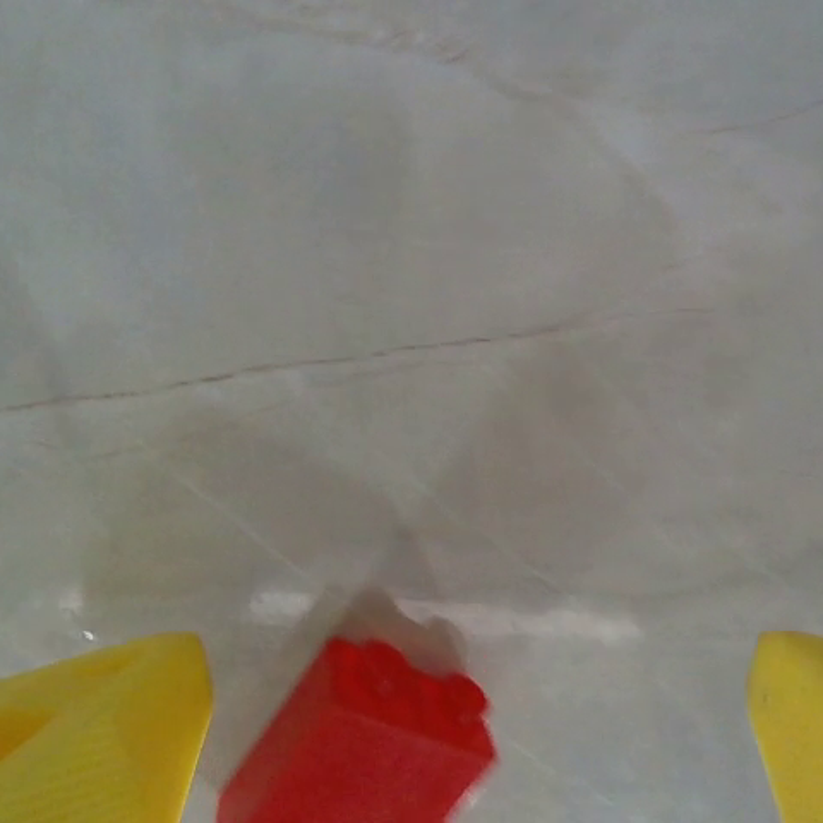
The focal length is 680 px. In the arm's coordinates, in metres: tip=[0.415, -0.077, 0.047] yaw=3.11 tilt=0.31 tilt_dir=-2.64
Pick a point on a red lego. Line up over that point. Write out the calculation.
Red lego: pixel (360, 755)
Where the gripper would land: (441, 583)
Error right in the image ≈ -0.016 m
Error up in the image ≈ -0.021 m
Image right, in the arm's axes = (cos(yaw), sin(yaw)) = (cos(3.11), sin(3.11)) = (-1.000, 0.032)
Image up, in the arm's axes = (-sin(yaw), cos(yaw)) = (-0.032, -1.000)
Move = error right × image right + error up × image up = -0.016 × (-1.000, 0.032) + (-0.021) × (-0.032, -1.000) = (0.017, 0.020) m
Target = tip + move = (0.415, -0.077) + (0.017, 0.020) = (0.432, -0.057) m
Distance to move = √(0.017² + 0.020²) = 0.026 m
Already lined up (within 0.02 m)? 0.026 ≥ 0.02, so no
